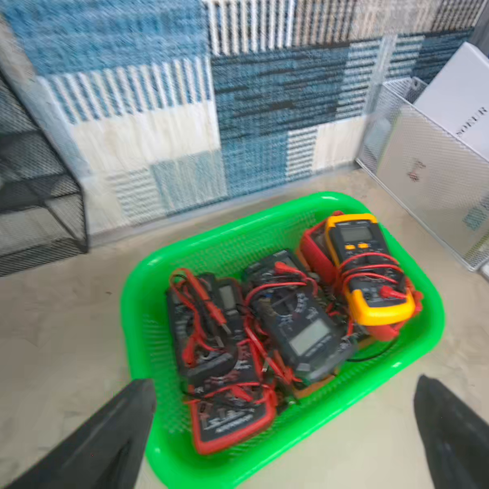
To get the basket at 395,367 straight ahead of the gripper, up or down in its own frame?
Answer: Move the gripper down.
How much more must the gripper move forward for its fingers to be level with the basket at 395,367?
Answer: 0.149 m in the pointing direction.
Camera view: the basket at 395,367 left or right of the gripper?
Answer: Right!
